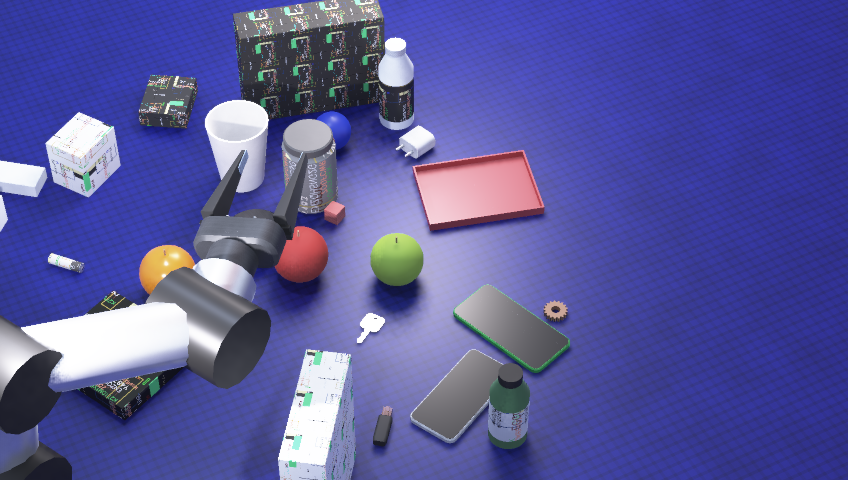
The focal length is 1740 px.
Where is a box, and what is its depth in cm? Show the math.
Pixel: (83, 154)
Endpoints: (55, 182), (111, 126)
Size in pixels = √((111 - 55)² + (182 - 126)²) = 79 px
Real size ≈ 11.8 cm
Distance from the camera = focal length · real size / size in pixels = 1740 · 11.8 / 79 = 259.9 cm
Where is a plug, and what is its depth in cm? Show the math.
Pixel: (416, 142)
Endpoints: (404, 150), (430, 133)
Size in pixels = √((430 - 404)² + (150 - 133)²) = 31 px
Real size ≈ 4.7 cm
Distance from the camera = focal length · real size / size in pixels = 1740 · 4.7 / 31 = 263.8 cm
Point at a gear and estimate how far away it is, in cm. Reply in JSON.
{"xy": [553, 315], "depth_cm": 233.5}
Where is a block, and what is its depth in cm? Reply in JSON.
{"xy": [334, 212], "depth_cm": 245.1}
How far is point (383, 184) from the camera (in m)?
2.520
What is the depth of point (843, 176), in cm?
253.0
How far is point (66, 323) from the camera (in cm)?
185.6
